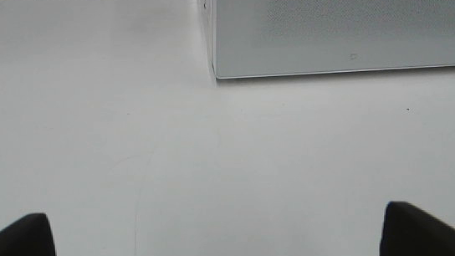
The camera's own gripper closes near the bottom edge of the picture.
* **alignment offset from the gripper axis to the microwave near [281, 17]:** Right 76 mm, then up 39 mm
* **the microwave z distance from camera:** 470 mm
